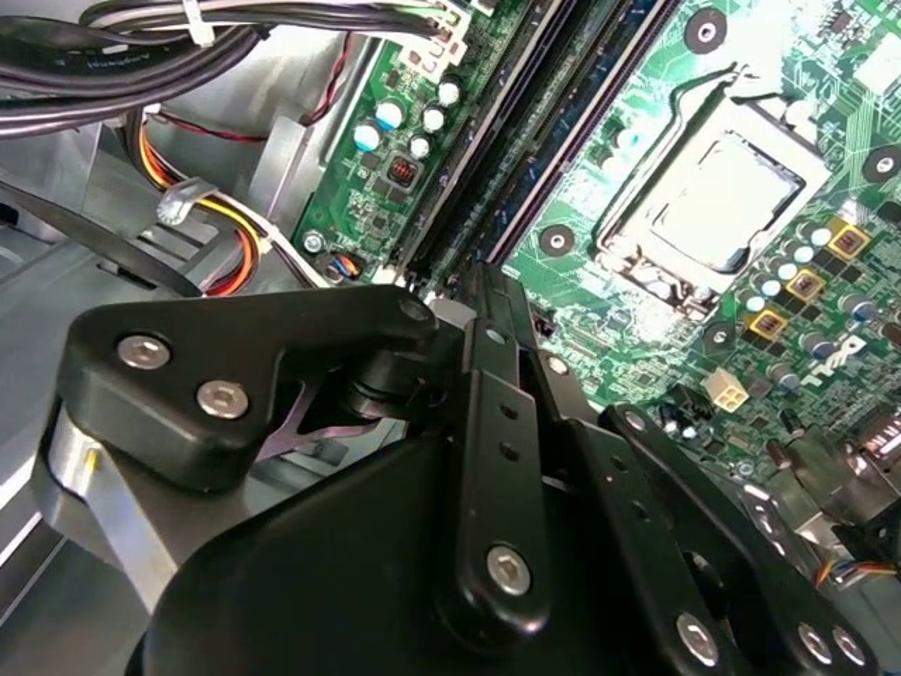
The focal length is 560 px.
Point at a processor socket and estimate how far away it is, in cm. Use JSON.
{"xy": [727, 176], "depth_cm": 17.6}
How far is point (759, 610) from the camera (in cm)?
8.0
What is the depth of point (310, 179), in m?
0.196
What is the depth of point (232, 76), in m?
0.187
